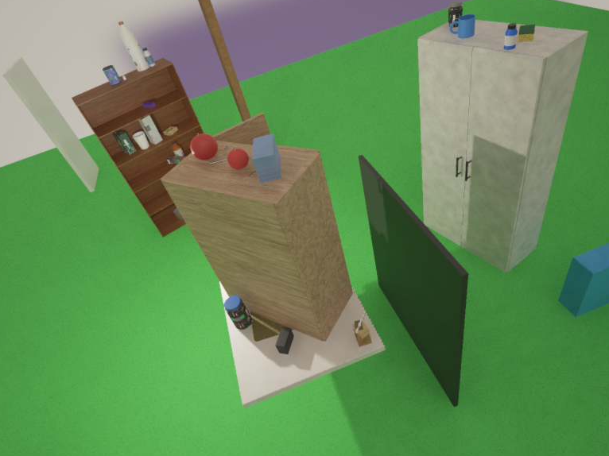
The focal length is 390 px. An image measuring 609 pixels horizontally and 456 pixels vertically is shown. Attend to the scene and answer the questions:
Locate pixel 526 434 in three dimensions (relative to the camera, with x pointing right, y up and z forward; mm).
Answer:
(946, -882, 1672)

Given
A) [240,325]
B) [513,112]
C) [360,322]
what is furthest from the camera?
[513,112]

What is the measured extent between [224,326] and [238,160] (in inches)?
64.01

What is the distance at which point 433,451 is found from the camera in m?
1.703

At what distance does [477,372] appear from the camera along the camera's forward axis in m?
1.902

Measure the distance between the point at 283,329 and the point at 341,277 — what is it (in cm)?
27.8

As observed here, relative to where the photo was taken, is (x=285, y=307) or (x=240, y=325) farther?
(x=240, y=325)

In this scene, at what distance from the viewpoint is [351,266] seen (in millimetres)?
2573

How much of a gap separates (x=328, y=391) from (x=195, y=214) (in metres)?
1.270

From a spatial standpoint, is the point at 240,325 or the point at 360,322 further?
the point at 240,325

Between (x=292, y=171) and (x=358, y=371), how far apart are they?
4.526ft

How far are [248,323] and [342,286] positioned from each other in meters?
0.390

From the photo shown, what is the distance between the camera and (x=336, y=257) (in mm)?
1313

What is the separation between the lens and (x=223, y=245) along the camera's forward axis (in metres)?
1.259

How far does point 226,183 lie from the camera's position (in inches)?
42.35

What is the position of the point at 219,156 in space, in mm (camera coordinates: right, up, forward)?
(-261, 219, 1197)

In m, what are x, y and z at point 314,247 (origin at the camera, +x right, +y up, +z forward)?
(0.030, -0.058, 1.166)

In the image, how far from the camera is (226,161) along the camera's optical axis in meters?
1.167

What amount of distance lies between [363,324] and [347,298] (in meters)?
0.174

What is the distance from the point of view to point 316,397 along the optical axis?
78.36 inches

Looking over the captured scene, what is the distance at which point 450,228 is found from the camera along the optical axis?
2.475 meters

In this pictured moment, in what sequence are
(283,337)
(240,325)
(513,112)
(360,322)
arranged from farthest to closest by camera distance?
(513,112) > (240,325) > (283,337) > (360,322)
